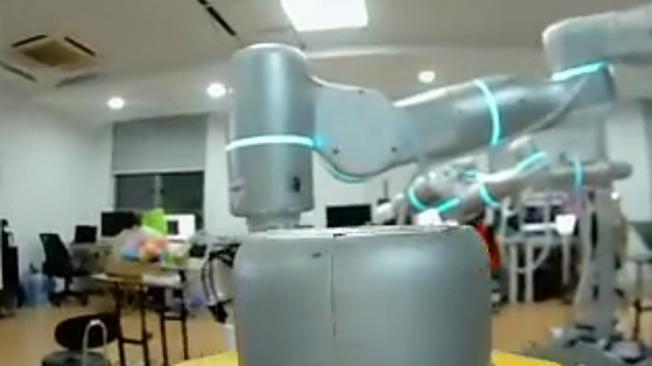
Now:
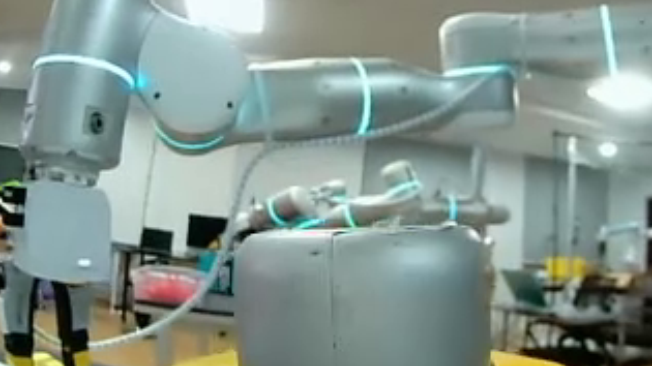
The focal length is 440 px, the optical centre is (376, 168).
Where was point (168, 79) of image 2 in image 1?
[343, 139]
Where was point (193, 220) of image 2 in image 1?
[331, 211]
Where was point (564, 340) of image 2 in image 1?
out of view
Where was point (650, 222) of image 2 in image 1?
out of view
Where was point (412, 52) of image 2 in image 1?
[515, 19]
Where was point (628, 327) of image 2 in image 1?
out of view
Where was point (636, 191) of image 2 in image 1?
out of view
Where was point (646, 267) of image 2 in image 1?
out of view
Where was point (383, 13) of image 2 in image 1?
out of view
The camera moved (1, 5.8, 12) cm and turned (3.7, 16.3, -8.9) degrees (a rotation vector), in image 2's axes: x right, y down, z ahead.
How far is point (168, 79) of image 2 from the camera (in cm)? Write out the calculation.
In image 1: (343, 139)
Lens distortion: too large to triangulate
Depth ≈ 34.2 cm
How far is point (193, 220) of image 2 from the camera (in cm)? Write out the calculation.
In image 1: (331, 211)
Lens distortion: too large to triangulate
Depth ≈ 426.1 cm
